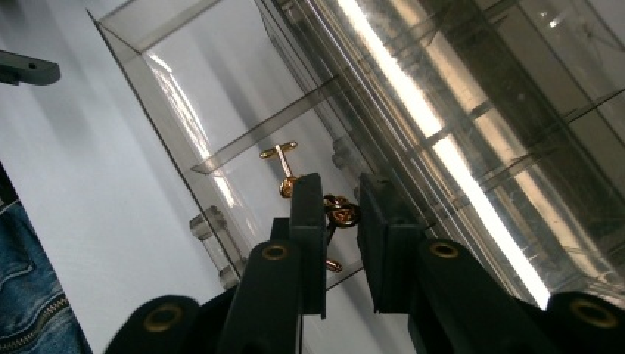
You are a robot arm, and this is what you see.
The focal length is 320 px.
Input: Camera distance of pixel (320, 93)?
Output: 137 mm
Input: Quick one: depth of pixel (128, 132)?
Output: 228 mm
Input: Less than 120 mm between the lens and pixel (111, 80)?
Output: No
Input: Estimate how far from the lens pixel (137, 224) is.
Output: 221 mm
